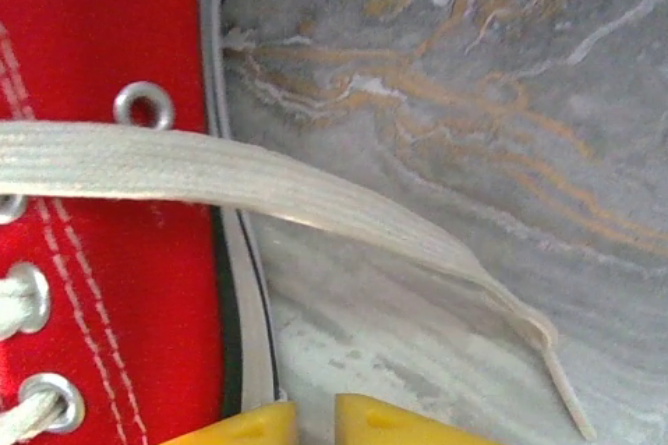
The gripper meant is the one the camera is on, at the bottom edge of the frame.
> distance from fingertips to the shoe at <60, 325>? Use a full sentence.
Measured at the fingertips, my distance to the shoe at <60, 325> is 1.8 in.
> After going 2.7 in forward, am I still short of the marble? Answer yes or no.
No
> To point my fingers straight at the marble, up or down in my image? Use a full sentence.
For the jaws to point directly at the marble, the camera frame direction is up.
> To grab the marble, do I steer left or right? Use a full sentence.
Compared with the jaws, the marble is off to the right.
